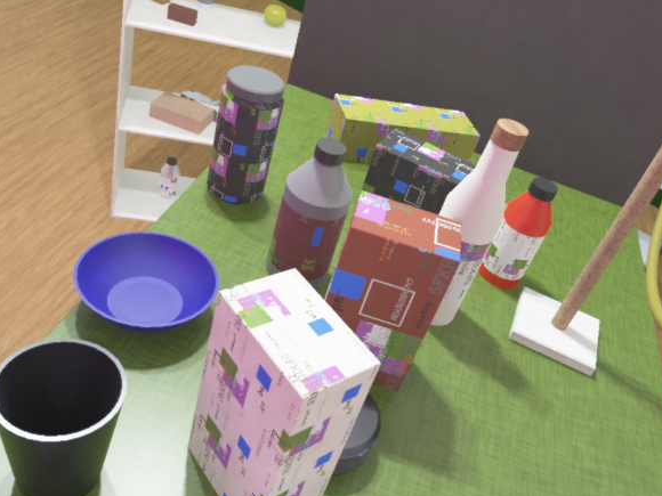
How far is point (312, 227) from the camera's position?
26.01 inches

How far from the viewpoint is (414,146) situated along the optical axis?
0.87m

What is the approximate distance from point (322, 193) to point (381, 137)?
1.058ft

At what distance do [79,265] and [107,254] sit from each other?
0.04 meters

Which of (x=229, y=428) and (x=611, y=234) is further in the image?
(x=611, y=234)

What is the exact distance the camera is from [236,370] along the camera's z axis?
0.44 m

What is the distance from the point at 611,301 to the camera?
844 mm

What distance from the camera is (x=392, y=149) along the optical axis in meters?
0.85

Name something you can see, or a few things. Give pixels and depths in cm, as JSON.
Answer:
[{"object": "jar", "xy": [244, 133], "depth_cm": 73.9}, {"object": "bottle", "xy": [519, 235], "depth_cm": 76.1}, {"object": "bowl", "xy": [145, 281], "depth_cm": 66.0}]

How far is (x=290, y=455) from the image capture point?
0.42m

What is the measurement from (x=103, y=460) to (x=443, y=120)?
69.6 centimetres

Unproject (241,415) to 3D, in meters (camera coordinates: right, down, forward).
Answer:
(-0.060, 0.112, 0.446)

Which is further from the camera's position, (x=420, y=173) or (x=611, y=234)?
(x=420, y=173)

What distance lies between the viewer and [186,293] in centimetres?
65.6

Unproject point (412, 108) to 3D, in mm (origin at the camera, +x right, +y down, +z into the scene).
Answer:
(121, -207, 986)

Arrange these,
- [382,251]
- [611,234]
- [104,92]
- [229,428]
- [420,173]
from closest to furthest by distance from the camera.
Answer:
[229,428], [382,251], [611,234], [420,173], [104,92]

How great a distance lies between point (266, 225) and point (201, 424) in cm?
32.8

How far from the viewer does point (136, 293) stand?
64.4cm
